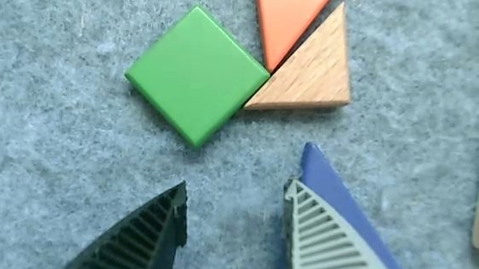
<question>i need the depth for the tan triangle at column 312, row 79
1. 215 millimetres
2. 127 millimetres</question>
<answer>2</answer>
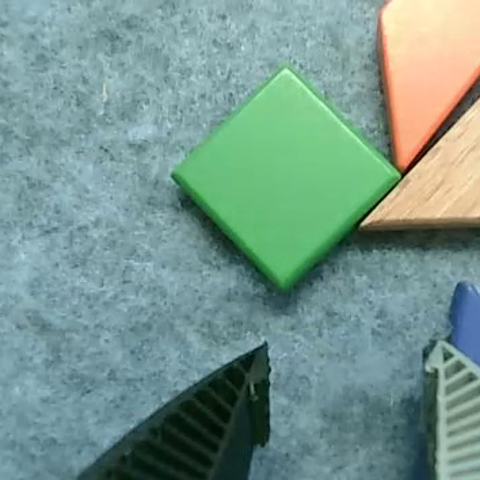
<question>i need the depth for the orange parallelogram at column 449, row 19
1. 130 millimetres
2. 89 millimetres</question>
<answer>1</answer>
